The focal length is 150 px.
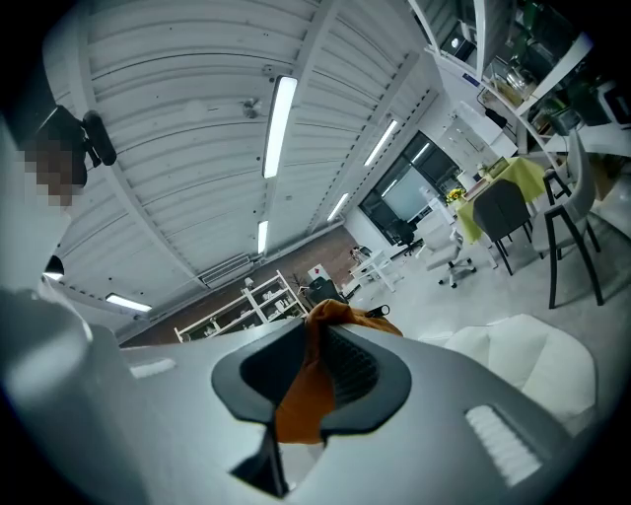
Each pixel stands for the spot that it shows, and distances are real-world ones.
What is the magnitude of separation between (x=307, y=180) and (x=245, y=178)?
138.0 centimetres

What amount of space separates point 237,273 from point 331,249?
3168 millimetres

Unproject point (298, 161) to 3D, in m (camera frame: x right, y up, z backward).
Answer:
(-0.317, 1.480, -2.388)

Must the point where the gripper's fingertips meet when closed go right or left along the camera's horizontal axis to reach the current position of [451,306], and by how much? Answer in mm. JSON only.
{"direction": "right", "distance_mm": 1391}

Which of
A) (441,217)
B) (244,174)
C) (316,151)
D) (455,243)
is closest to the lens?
(455,243)

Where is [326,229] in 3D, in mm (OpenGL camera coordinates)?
(371, 600, -5271)

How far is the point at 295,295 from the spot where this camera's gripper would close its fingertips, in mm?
3949

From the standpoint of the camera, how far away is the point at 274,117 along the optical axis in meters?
1.150

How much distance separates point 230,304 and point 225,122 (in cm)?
360.3

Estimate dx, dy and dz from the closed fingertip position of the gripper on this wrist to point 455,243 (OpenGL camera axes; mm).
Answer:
(1545, 86, -1198)

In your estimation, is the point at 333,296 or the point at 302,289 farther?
the point at 302,289

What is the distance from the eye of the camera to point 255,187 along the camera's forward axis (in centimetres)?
226.8

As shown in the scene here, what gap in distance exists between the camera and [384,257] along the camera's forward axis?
3.002m

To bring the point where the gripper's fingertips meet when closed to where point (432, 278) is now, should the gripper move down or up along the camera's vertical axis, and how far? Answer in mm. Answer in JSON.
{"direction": "down", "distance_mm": 454}

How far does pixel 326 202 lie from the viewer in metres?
4.310

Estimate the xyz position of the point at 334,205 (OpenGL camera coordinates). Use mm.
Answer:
(565, 1251, -4496)

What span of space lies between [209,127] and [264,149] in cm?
65.0

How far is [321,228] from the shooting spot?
5.295m

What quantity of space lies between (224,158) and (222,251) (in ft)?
7.135

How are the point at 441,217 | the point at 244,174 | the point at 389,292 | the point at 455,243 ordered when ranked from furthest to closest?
1. the point at 389,292
2. the point at 244,174
3. the point at 441,217
4. the point at 455,243

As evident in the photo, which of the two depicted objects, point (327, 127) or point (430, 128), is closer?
point (327, 127)

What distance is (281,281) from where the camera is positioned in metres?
4.020

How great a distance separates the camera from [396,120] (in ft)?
9.016

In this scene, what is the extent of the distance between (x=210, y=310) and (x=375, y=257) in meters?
4.340

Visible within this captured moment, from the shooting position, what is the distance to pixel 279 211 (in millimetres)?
3332

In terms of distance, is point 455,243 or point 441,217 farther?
point 441,217

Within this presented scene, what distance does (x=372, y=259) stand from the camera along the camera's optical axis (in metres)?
2.868
